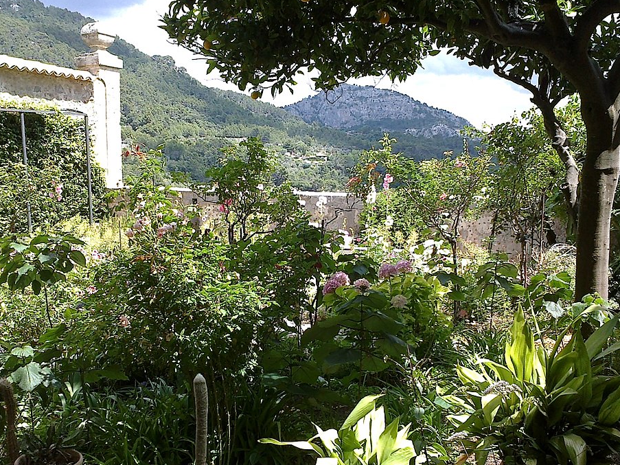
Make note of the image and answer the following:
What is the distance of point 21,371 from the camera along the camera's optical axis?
235 centimetres

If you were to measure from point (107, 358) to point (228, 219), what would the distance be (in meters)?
1.67

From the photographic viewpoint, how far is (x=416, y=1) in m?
2.76

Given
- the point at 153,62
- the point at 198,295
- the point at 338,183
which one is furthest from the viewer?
the point at 153,62

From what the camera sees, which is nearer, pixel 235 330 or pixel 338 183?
pixel 235 330

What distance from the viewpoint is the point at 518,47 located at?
3.65 meters

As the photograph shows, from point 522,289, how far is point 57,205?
7.32 metres

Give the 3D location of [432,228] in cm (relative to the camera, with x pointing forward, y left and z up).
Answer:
(586, -119, 4)

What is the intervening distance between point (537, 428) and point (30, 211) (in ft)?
21.9

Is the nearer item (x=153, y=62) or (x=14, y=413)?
(x=14, y=413)

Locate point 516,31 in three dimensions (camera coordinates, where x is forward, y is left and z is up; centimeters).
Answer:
(302, -102, 99)

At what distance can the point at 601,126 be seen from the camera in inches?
130

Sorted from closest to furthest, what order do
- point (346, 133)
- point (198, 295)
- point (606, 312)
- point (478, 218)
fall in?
point (198, 295), point (606, 312), point (478, 218), point (346, 133)

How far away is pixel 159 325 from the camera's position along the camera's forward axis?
2.25 meters

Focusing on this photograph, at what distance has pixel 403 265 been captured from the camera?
3512mm

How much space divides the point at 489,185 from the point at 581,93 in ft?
9.17

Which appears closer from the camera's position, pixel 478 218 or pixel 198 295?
pixel 198 295

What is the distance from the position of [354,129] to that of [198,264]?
29.0 ft

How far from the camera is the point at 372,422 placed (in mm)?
2264

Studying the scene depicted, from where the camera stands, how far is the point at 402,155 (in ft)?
21.2

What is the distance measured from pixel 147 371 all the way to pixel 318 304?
1139 mm

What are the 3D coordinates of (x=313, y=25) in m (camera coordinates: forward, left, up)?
(2.91, -0.02, 0.98)

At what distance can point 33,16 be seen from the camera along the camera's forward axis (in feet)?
63.8
